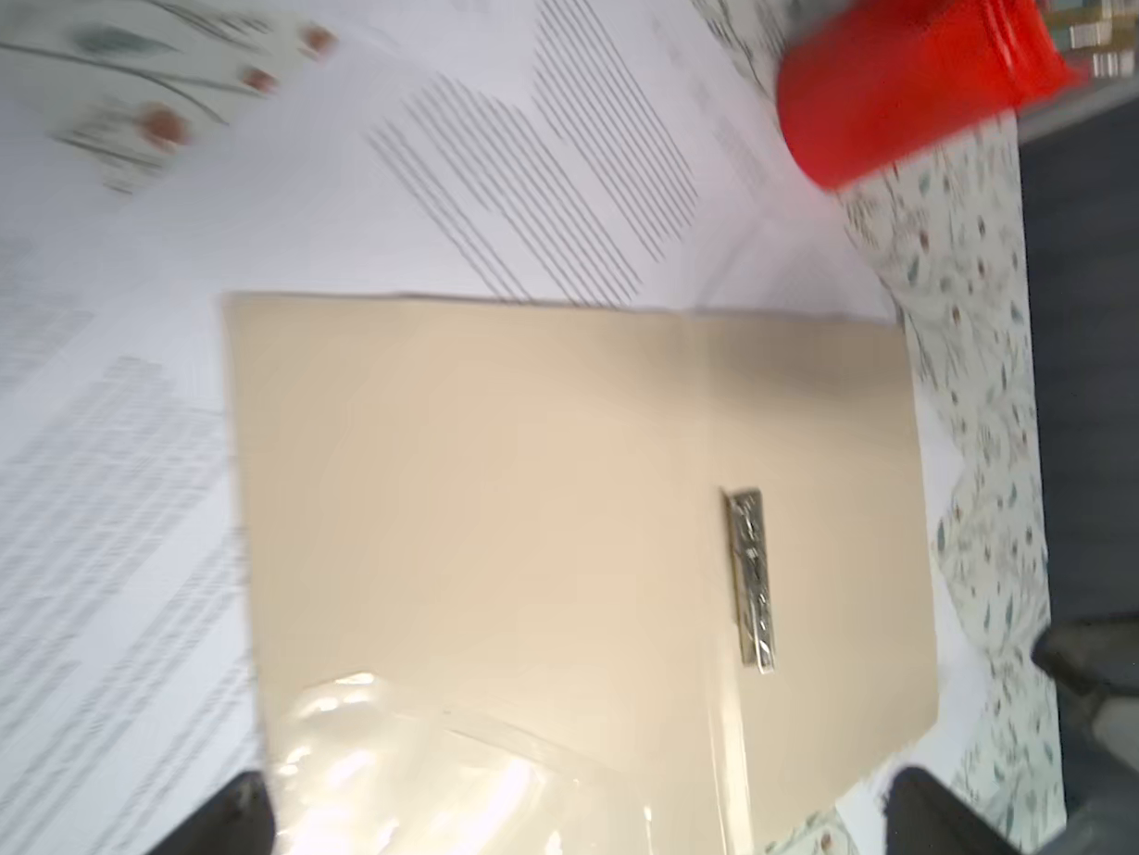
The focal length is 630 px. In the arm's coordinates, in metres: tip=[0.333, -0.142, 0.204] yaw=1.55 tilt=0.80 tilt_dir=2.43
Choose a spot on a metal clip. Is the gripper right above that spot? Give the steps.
Metal clip: at (740, 500)
Going straight down, the gripper lands at: (312, 639)
Offset right in the image ≈ 0.249 m
Offset up in the image ≈ 0.055 m
Image right, in the arm's axes = (cos(yaw), sin(yaw)) = (cos(1.55), sin(1.55)) = (0.021, 1.000)
Image up, in the arm's axes = (-sin(yaw), cos(yaw)) = (-1.000, 0.021)
Move = offset right × image right + offset up × image up = 0.249 × (0.021, 1.000) + 0.055 × (-1.000, 0.021) = (-0.050, 0.250) m
New position = tip + move = (0.333, -0.142) + (-0.050, 0.250) = (0.283, 0.108) m
Distance to move = √((-0.050)² + 0.250²) = 0.255 m
Lined up (within 0.02 m)? 0.255 ≥ 0.02, so no
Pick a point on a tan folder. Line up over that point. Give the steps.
Tan folder: at (494, 465)
Going straight down, the gripper lands at: (312, 639)
Offset right in the image ≈ 0.079 m
Offset up in the image ≈ 0.068 m
Image right, in the arm's axes = (cos(yaw), sin(yaw)) = (cos(1.55), sin(1.55)) = (0.021, 1.000)
Image up, in the arm's axes = (-sin(yaw), cos(yaw)) = (-1.000, 0.021)
Move = offset right × image right + offset up × image up = 0.079 × (0.021, 1.000) + 0.068 × (-1.000, 0.021) = (-0.066, 0.080) m
New position = tip + move = (0.333, -0.142) + (-0.066, 0.080) = (0.267, -0.062) m
Distance to move = √((-0.066)² + 0.080²) = 0.104 m
Already lined up (within 0.02 m)? 0.104 ≥ 0.02, so no
